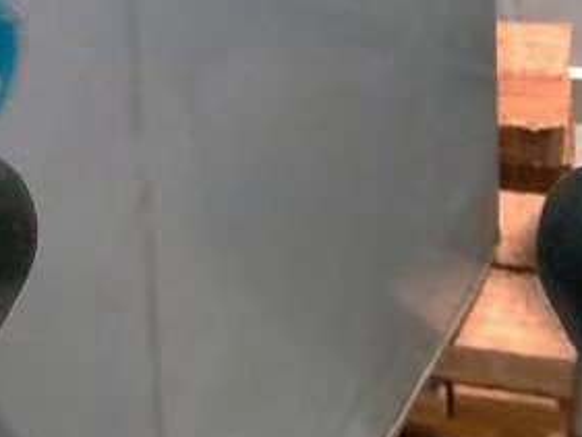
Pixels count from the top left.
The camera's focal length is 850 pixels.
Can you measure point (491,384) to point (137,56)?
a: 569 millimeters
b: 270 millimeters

a

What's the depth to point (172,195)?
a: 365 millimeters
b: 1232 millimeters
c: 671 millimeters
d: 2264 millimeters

a

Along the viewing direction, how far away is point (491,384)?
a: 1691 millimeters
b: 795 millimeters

b

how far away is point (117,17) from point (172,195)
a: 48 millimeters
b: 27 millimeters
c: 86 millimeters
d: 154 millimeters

c

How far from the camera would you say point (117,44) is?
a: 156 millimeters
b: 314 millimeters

b

